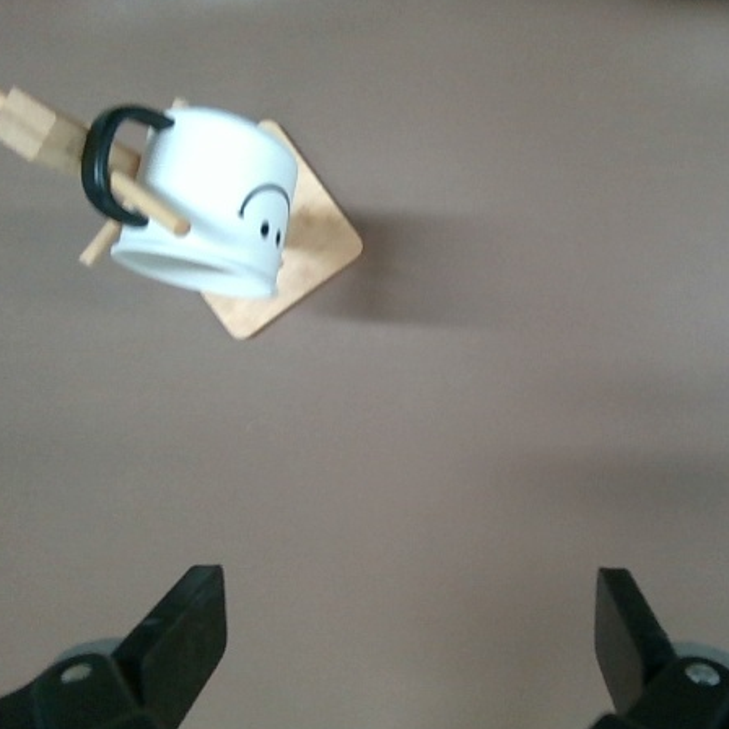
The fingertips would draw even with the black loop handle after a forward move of 16.2 cm.
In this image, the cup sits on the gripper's left.
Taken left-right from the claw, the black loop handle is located 16.3 cm to the left.
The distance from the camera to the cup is 33.7 cm.
